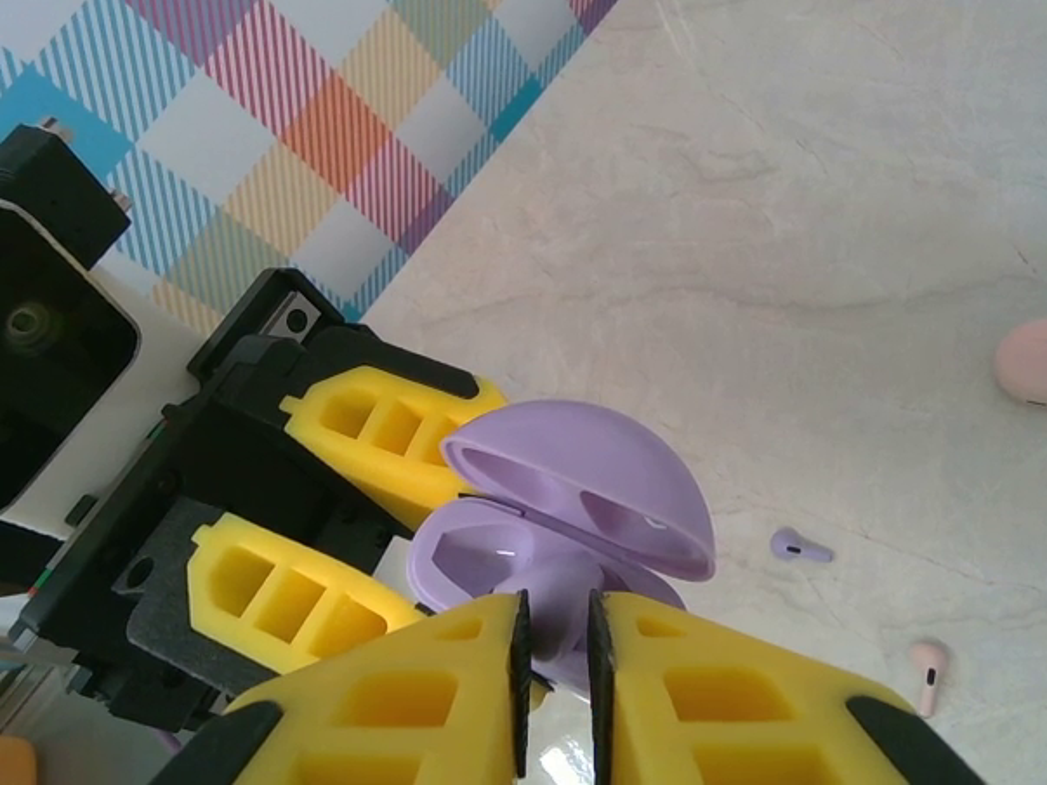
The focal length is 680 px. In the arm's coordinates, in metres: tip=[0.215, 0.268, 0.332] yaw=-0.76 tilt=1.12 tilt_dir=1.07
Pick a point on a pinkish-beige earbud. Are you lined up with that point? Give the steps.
Pinkish-beige earbud: at (928, 653)
Going straight down, the gripper lands at: (583, 639)
Offset right in the image ~ 0.037 m
Offset up in the image ~ 0.048 m (as if seen from straight overhead; perspective puts the point's pixel below the landing spot)
Image right, in the arm's axes = (cos(yaw), sin(yaw)) = (cos(-0.76), sin(-0.76)) = (0.725, -0.689)
Image up, in the arm's axes = (-sin(yaw), cos(yaw)) = (0.689, 0.725)
Move = offset right * image right + offset up * image up = 0.037 * (0.725, -0.689) + 0.048 * (0.689, 0.725) = (0.060, 0.009) m
Target = tip + move = (0.215, 0.268) + (0.060, 0.009) = (0.275, 0.277) m
Distance to move = sqrt(0.060**2 + 0.009**2) = 0.061 m
Lined up (within 0.02 m)? 0.061 >= 0.02, so no
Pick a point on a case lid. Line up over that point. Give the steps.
Case lid: at (580, 468)
Going straight down, the gripper lands at: (583, 639)
Offset right in the image ~ 0.006 m
Offset up in the image ~ 0.022 m
Image right, in the arm's axes = (cos(yaw), sin(yaw)) = (cos(-0.76), sin(-0.76)) = (0.725, -0.689)
Image up, in the arm's axes = (-sin(yaw), cos(yaw)) = (0.689, 0.725)
Move = offset right * image right + offset up * image up = 0.006 * (0.725, -0.689) + 0.022 * (0.689, 0.725) = (0.020, 0.012) m
Target = tip + move = (0.215, 0.268) + (0.020, 0.012) = (0.235, 0.280) m
Distance to move = sqrt(0.020**2 + 0.012**2) = 0.023 m
Lined up before the move (within 0.02 m)? 0.023 >= 0.02, so no
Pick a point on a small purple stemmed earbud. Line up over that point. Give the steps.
Small purple stemmed earbud: at (789, 546)
Going straight down, the gripper lands at: (583, 639)
Offset right in the image ~ -0.017 m (as if seen from straight overhead; perspective puts the point's pixel right of the landing spot)
Offset up in the image ~ 0.112 m
Image right, in the arm's axes = (cos(yaw), sin(yaw)) = (cos(-0.76), sin(-0.76)) = (0.725, -0.689)
Image up, in the arm's axes = (-sin(yaw), cos(yaw)) = (0.689, 0.725)
Move = offset right * image right + offset up * image up = -0.017 * (0.725, -0.689) + 0.112 * (0.689, 0.725) = (0.065, 0.093) m
Target = tip + move = (0.215, 0.268) + (0.065, 0.093) = (0.280, 0.361) m
Distance to move = sqrt(0.065**2 + 0.093**2) = 0.113 m
Lined up before the move (within 0.02 m)? 0.113 >= 0.02, so no
